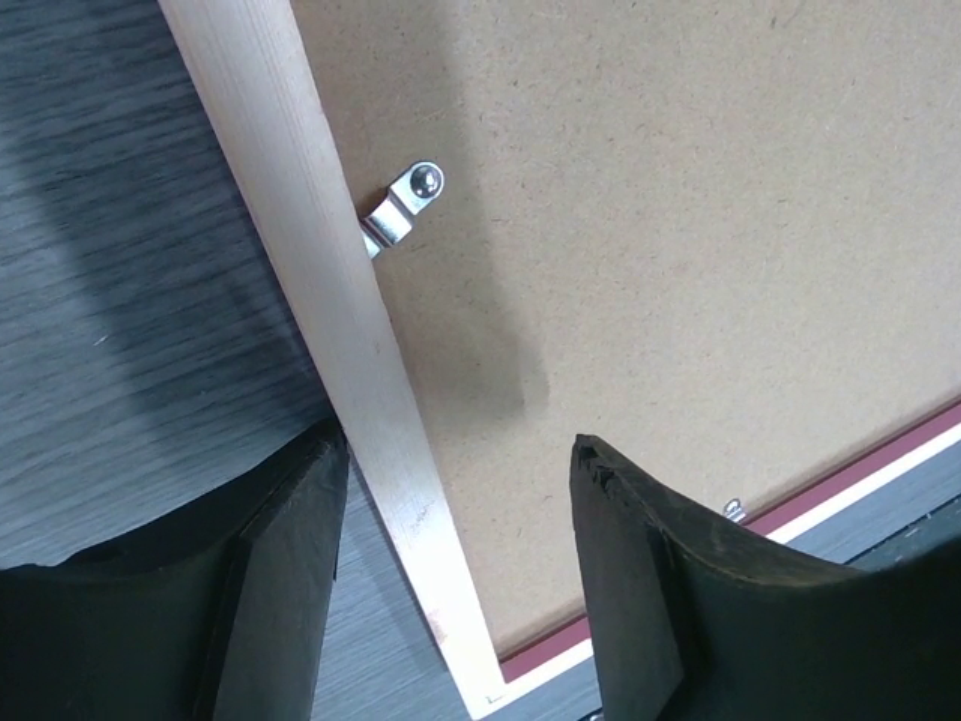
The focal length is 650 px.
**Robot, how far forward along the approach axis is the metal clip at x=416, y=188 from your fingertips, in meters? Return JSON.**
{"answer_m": 0.023}

